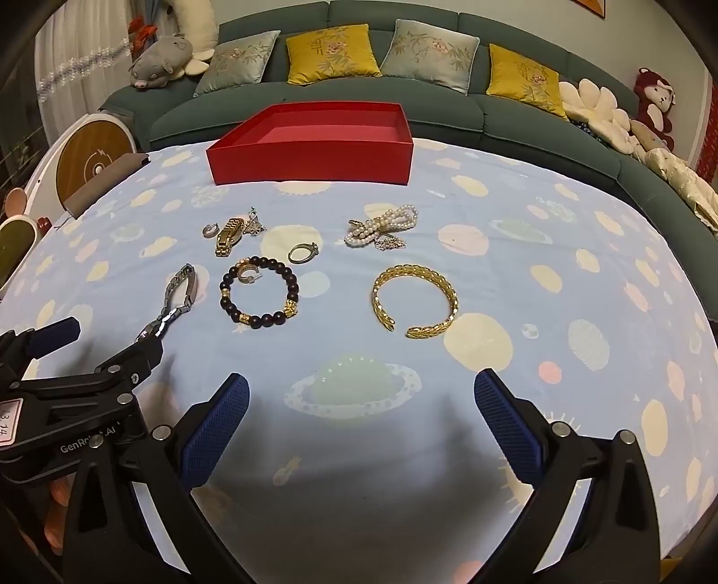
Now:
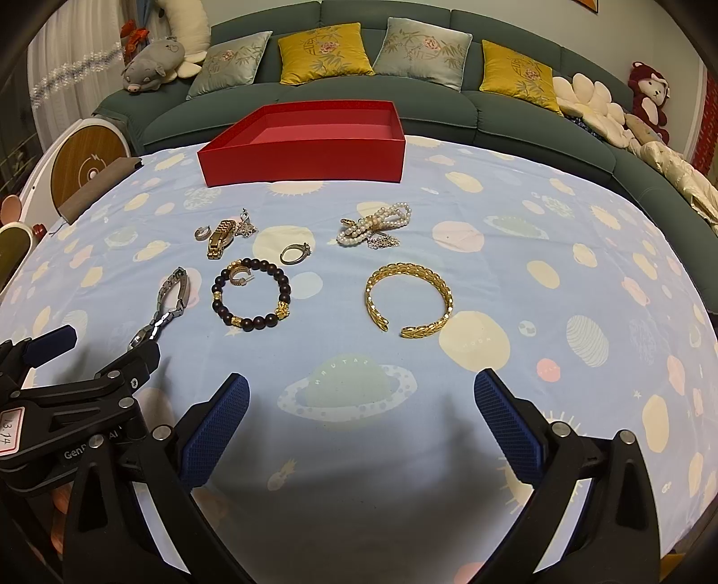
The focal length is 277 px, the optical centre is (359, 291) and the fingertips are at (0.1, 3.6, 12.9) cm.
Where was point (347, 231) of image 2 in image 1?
[354, 231]
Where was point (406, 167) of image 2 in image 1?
[413, 169]
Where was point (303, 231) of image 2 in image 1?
[310, 230]
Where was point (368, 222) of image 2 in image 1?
[375, 224]
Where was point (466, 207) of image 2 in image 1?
[472, 210]
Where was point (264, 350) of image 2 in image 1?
[271, 348]
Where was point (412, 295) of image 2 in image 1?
[418, 296]
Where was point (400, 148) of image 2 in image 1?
[408, 150]
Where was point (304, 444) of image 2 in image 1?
[309, 442]
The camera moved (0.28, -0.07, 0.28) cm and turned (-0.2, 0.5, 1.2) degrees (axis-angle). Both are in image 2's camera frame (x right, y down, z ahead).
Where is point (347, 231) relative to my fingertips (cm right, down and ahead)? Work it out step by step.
Match in image 1: (354, 231)
Lens distortion: small
Corrected for the turn = (354, 231) rotated by (0.2, -0.5, -1.2) degrees = (350, 230)
Disparity in x = 350 − 347 = 3 px, too small to triangulate
Estimated depth ≈ 21.6 cm
Right of the camera = (x − centre x) × depth ÷ focal length = (347 − 359) × 21.6 ÷ 277 = -0.9 cm
Down from the camera = (y − centre y) × depth ÷ focal length = (231 − 291) × 21.6 ÷ 277 = -4.7 cm
Offset = (right, down, depth) − fingertips = (-0.9, -4.7, 21.6) − (0.1, 3.6, 12.9) = (-1.0, -8.3, 8.7) cm
Is that point where the fingertips would close? no
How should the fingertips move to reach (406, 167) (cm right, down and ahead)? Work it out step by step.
Match in image 1: (413, 169)
Lens distortion: small
Corrected for the turn = (413, 169) rotated by (0.2, -0.5, -1.2) degrees = (408, 167)
Disparity in x = 408 − 406 = 2 px, too small to triangulate
Estimated depth ≈ 31.2 cm
Right of the camera ≈ 5.8 cm
Down from the camera ≈ -15.2 cm
Offset = (right, down, depth) − fingertips = (5.8, -15.2, 31.2) − (0.1, 3.6, 12.9) = (5.7, -18.8, 18.3) cm
Is that point where the fingertips would close? no
